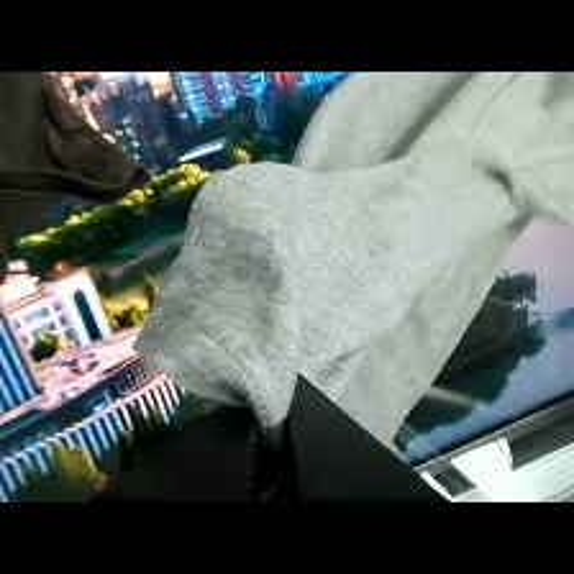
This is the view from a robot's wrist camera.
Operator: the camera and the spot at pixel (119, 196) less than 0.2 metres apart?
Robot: no
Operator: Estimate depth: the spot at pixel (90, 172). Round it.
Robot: 29 centimetres
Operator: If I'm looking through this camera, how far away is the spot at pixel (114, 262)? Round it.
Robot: 35 centimetres
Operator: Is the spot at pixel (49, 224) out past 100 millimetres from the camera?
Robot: yes
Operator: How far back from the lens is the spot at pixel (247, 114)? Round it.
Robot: 35 centimetres
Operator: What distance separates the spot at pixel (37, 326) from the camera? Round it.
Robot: 35 centimetres
